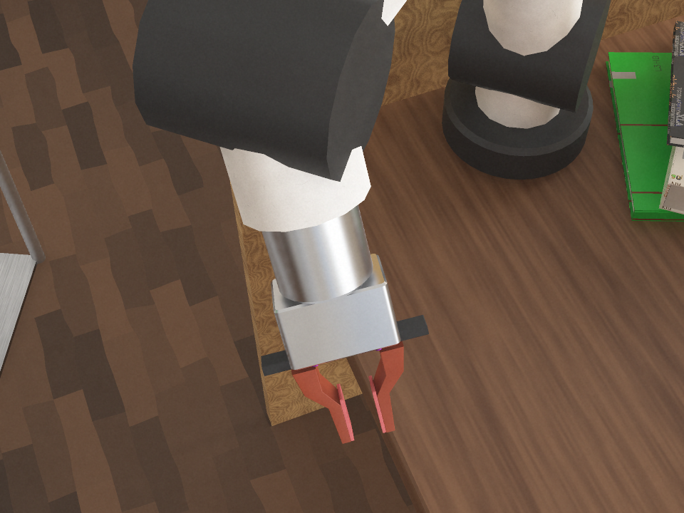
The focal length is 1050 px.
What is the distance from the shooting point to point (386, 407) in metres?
0.567

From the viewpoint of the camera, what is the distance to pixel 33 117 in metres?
1.659

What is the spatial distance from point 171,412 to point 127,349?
0.385 feet

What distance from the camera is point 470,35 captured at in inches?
28.34

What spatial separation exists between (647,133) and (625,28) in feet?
0.705

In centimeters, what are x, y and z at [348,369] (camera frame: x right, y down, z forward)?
(0.8, 14.0, 130.1)

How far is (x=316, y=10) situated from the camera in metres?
0.445

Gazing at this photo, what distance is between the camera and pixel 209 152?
1612 mm

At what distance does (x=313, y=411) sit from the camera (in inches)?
53.28

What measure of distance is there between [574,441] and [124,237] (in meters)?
0.979

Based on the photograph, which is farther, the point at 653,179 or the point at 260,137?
the point at 653,179

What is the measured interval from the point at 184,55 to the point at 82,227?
1.124m

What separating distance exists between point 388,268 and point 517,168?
0.126 meters

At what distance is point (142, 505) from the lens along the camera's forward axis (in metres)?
1.283

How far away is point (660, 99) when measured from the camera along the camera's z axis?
2.713ft

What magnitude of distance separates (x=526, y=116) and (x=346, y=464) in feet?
2.179

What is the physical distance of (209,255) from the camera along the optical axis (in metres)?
1.499

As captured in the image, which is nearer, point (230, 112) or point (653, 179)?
point (230, 112)

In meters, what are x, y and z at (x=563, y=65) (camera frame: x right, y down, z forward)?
(0.149, -0.129, 0.706)

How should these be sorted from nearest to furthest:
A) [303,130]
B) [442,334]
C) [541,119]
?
1. [303,130]
2. [442,334]
3. [541,119]

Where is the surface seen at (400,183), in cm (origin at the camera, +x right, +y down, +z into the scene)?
(4.4, -5.5, 79.6)

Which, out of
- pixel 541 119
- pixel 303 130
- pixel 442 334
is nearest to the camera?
pixel 303 130

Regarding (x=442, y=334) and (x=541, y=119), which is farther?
(x=541, y=119)
